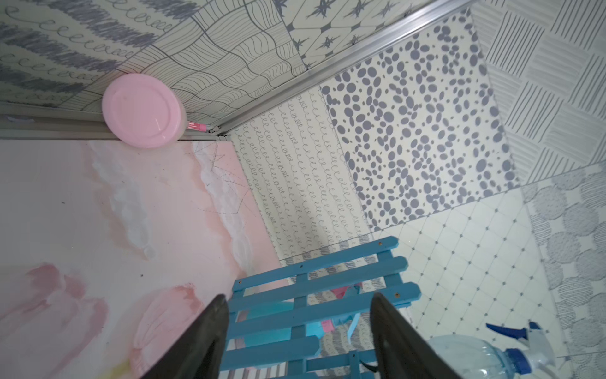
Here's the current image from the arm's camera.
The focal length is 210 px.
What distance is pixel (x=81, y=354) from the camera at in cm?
Its depth is about 19.0 centimetres.

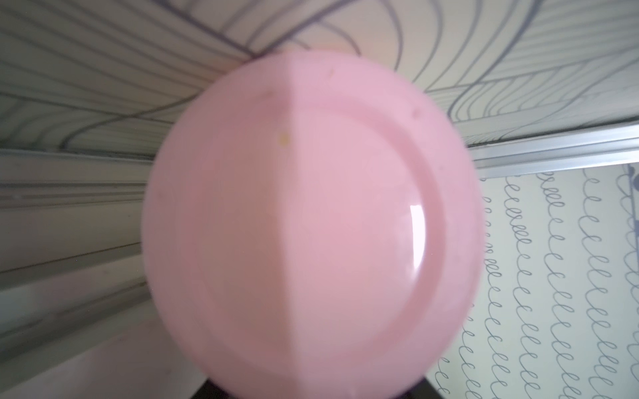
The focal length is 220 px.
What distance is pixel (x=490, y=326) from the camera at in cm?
Its depth is about 25.0 centimetres.

